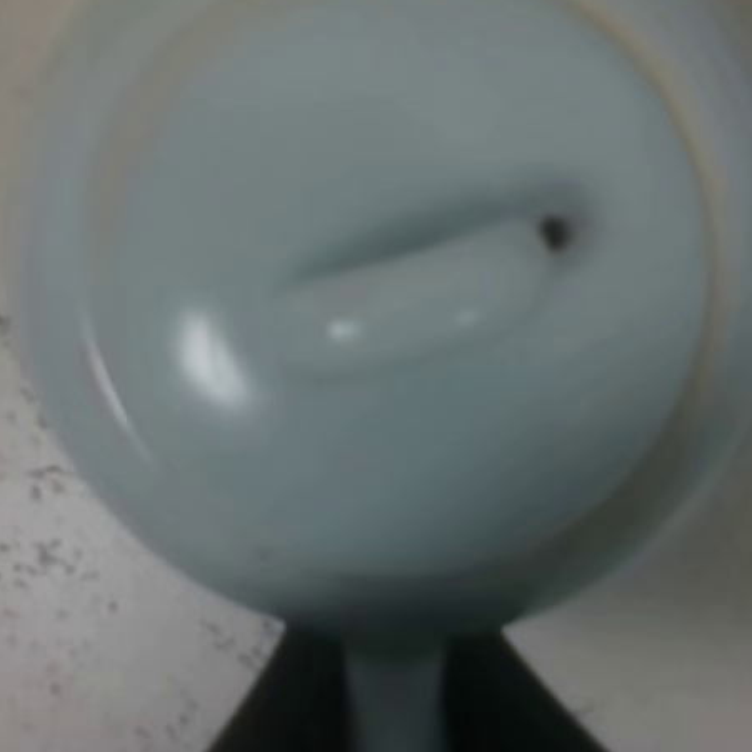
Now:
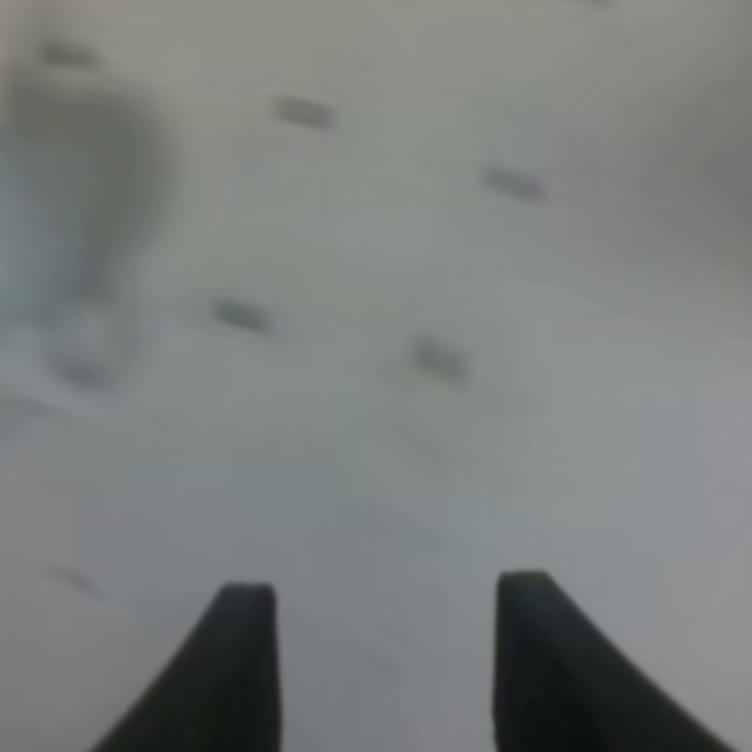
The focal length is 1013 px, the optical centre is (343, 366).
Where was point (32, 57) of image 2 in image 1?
out of view
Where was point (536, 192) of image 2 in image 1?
out of view
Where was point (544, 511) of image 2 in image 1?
out of view
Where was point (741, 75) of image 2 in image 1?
out of view
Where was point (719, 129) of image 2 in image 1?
out of view
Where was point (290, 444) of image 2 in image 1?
out of view
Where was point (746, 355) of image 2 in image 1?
out of view
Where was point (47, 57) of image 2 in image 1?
out of view
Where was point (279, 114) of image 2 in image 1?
out of view
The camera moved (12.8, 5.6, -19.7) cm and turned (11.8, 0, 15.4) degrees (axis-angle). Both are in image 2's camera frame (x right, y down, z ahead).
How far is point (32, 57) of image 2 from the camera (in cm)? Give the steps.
Same point in image 1: out of view, so can't triangulate
Depth ≈ 34.6 cm
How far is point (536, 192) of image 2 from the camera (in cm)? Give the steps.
Same point in image 1: out of view, so can't triangulate
Depth ≈ 33.2 cm
